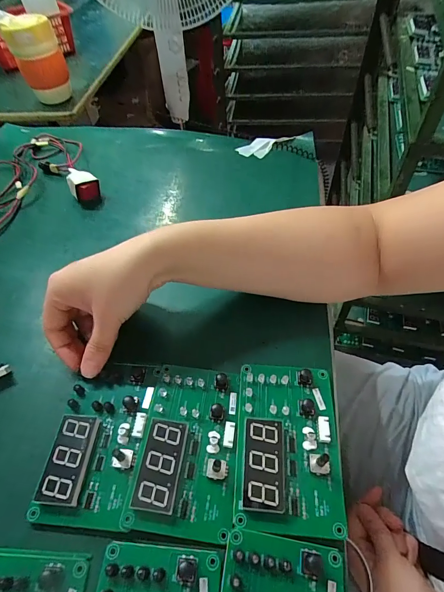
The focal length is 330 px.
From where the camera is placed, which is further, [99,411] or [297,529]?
[99,411]

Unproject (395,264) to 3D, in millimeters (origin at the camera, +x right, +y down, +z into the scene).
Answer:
(156, -28, 300)

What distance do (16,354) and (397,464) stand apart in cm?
45.8

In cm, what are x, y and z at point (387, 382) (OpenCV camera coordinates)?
(22.7, 11.9, 45.8)

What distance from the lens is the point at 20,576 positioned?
0.705 ft

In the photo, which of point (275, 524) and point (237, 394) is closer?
point (275, 524)

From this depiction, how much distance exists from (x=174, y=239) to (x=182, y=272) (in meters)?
0.030

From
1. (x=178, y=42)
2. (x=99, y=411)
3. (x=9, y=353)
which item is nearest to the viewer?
(x=99, y=411)

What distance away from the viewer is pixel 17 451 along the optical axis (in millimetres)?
265

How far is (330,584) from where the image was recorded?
8.30 inches

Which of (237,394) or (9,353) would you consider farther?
(9,353)

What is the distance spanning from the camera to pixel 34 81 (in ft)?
2.094

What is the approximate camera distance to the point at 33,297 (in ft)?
1.187

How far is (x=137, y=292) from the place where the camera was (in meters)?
0.274

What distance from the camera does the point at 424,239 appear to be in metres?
0.282

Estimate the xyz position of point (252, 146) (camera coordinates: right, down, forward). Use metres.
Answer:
(0.048, -0.233, 0.518)

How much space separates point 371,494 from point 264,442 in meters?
0.203

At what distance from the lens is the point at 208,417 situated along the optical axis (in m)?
0.271

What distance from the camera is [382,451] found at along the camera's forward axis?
0.425 meters

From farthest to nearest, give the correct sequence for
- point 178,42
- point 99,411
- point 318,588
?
1. point 178,42
2. point 99,411
3. point 318,588

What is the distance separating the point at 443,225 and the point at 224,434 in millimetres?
243

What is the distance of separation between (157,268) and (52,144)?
402 mm

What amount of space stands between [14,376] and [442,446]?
36.2 cm
